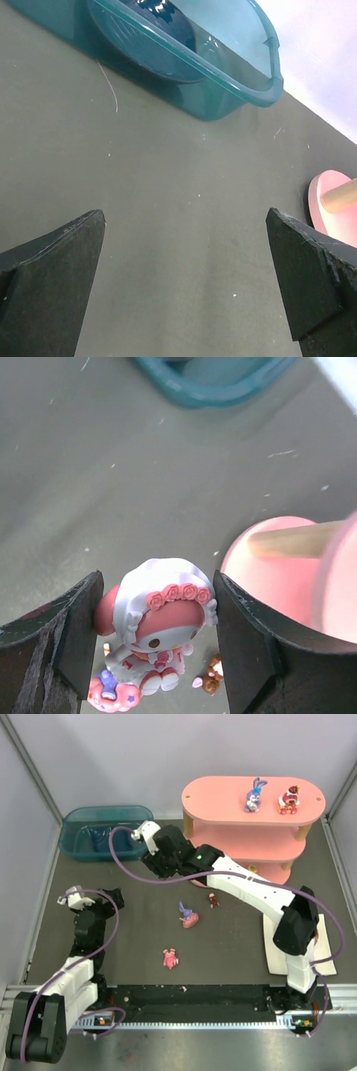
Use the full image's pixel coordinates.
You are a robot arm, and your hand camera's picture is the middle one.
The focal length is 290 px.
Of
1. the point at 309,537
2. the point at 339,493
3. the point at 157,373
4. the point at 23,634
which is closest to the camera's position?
the point at 23,634

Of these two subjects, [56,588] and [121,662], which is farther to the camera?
[56,588]

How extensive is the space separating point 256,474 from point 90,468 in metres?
0.214

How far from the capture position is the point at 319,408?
16.45 inches

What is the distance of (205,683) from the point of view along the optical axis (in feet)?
1.139

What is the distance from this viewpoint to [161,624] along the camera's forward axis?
0.121m

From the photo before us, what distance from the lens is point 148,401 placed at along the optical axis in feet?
1.195

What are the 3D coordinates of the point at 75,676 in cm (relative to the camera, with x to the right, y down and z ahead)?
(-3.4, 4.6, 9.3)

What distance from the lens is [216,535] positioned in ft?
1.231

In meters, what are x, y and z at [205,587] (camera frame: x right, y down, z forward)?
(0.012, 0.023, 0.130)

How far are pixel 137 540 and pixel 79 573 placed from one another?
78mm

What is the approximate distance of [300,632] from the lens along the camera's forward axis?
7.7 centimetres

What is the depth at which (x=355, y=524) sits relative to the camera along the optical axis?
0.194 m

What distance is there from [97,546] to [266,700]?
296 millimetres

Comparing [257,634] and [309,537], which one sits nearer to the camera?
[257,634]

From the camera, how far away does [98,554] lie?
34.2 cm

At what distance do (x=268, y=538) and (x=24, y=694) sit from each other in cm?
28.6
